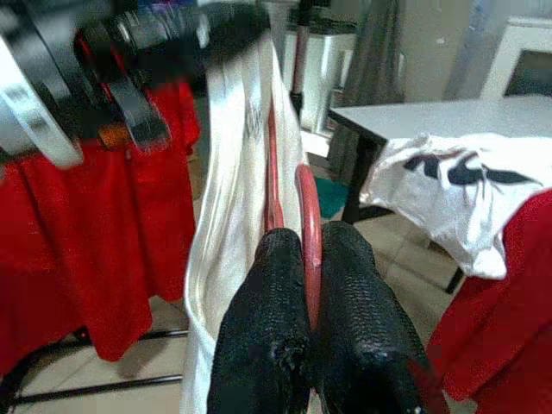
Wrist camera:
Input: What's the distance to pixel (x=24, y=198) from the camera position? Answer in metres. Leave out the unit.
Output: 0.54
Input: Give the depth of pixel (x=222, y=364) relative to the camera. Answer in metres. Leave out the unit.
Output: 0.06
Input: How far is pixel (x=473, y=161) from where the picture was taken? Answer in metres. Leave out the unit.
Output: 0.48
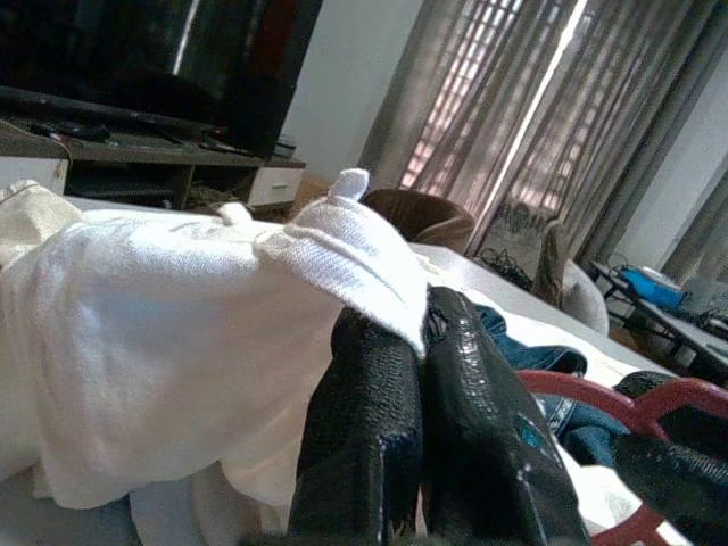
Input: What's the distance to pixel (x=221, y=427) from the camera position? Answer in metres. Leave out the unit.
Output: 0.12
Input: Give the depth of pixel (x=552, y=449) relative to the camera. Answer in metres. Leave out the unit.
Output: 0.06
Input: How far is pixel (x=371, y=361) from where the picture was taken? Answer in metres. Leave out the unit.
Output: 0.06
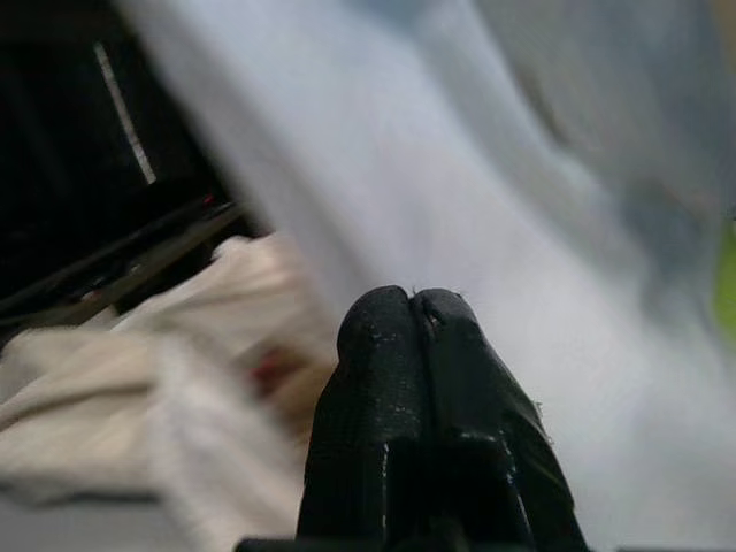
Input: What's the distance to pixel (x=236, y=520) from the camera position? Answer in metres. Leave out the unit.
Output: 0.24
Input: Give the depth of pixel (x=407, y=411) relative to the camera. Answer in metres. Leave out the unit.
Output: 0.06
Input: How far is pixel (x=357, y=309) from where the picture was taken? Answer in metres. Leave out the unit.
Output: 0.08
